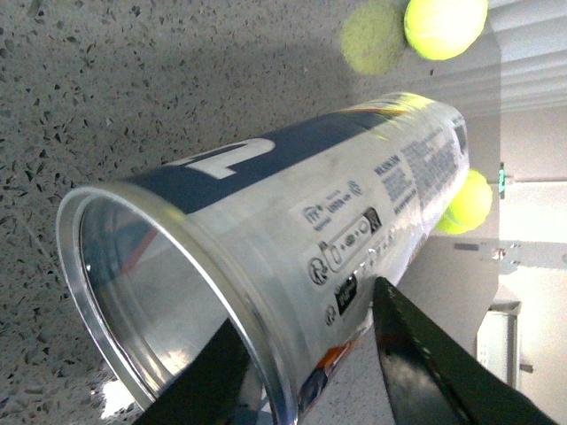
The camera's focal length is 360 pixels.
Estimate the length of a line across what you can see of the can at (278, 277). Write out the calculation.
Real size ≈ 12.2 cm
Opposite edges: (91, 334), (429, 232)
Apparent size = √((429 − 91)² + (334 − 232)²) = 353 px
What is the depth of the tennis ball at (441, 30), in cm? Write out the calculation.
Real size ≈ 6.1 cm
Opposite edges: (405, 30), (481, 30)
Apparent size = 481 − 405 = 76 px
Depth = focal length × real size ÷ apparent size = 360 × 6.1 ÷ 76 = 28.9 cm
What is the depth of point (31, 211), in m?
0.090
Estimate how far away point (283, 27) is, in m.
0.175
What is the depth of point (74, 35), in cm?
9.8
